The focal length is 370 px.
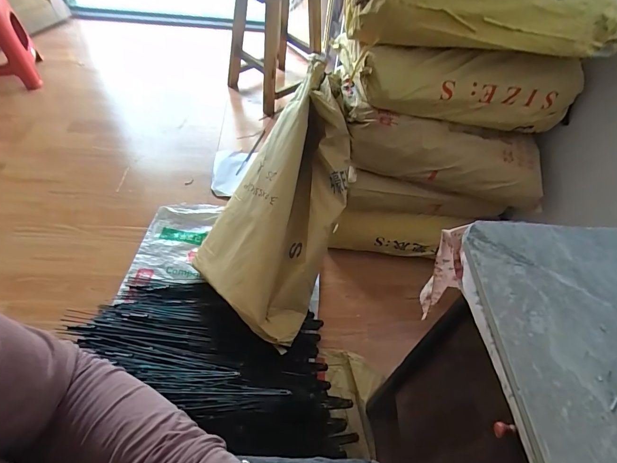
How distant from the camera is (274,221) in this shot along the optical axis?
0.954 m

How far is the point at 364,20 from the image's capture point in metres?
0.896

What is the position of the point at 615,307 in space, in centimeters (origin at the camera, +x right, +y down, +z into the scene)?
(30.4, 7.6, 37.8)

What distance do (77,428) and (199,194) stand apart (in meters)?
1.314

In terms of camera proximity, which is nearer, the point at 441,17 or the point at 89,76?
the point at 441,17

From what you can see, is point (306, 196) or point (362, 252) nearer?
point (306, 196)

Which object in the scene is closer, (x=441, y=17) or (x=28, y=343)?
(x=28, y=343)

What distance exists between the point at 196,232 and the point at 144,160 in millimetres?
613

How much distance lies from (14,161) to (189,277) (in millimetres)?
1069

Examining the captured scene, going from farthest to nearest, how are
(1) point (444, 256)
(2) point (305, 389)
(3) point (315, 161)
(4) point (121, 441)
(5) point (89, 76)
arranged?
(5) point (89, 76), (3) point (315, 161), (2) point (305, 389), (1) point (444, 256), (4) point (121, 441)

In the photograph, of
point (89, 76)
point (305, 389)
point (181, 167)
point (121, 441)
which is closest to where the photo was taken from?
point (121, 441)

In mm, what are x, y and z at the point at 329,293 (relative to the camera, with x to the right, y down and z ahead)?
(68, 207, 1253)

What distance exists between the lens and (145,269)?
1252 mm

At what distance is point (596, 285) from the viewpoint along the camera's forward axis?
39.3 cm

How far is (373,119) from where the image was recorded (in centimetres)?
105.3

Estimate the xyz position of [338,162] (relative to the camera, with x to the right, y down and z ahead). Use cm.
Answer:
(8.5, -19.8, 107.3)

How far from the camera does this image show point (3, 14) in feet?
6.357

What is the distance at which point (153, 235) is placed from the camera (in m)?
1.339

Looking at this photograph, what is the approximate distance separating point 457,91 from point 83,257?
50.96 inches

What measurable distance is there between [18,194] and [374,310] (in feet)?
4.794

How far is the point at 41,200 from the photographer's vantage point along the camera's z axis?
1440mm

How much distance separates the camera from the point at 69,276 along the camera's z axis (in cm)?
121.4

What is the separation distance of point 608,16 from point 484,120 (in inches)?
12.86
